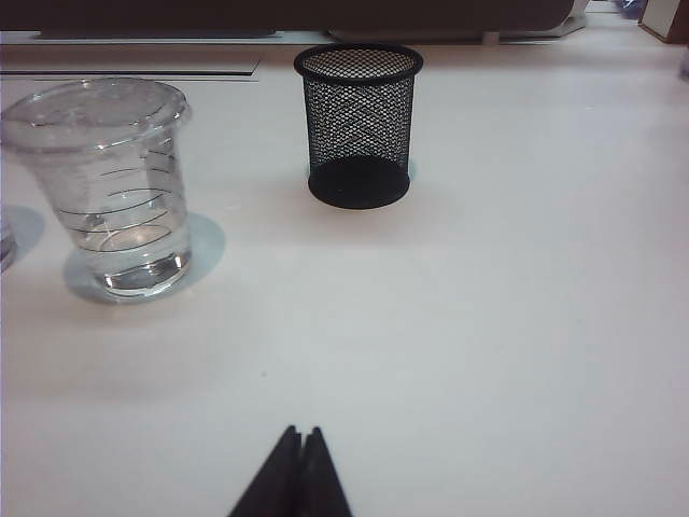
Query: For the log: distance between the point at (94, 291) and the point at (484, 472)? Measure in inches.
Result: about 9.7 inches
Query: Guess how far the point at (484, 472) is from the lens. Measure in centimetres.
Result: about 21.3 centimetres
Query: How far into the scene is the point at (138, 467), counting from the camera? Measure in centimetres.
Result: about 21.5 centimetres
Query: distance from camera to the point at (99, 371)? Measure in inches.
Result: about 10.1 inches
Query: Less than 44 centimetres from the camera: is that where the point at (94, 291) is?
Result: yep
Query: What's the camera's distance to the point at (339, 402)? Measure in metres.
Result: about 0.241 metres
